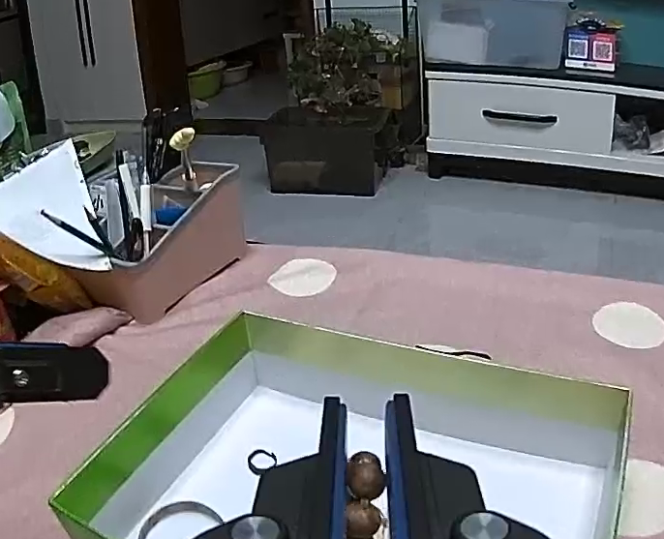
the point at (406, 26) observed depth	203 centimeters
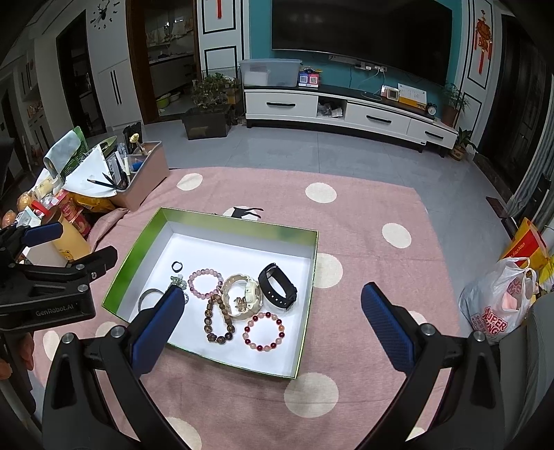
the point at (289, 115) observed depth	161 centimeters
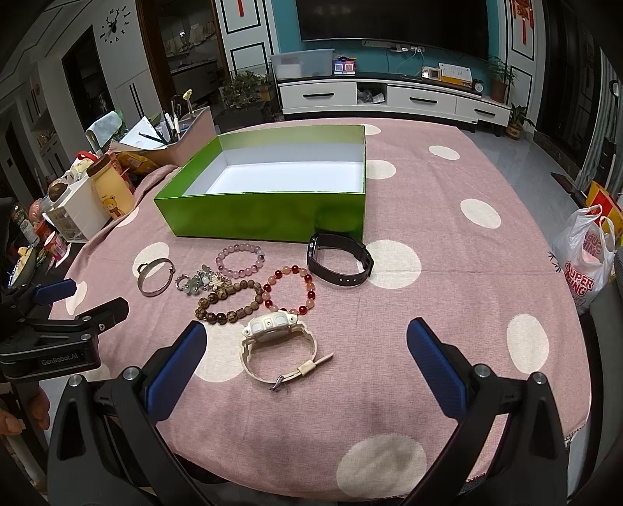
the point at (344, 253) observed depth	27 centimeters
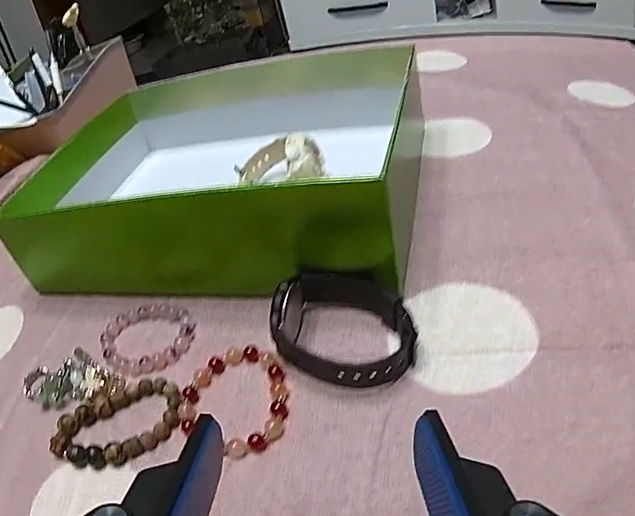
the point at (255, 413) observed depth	21 centimeters
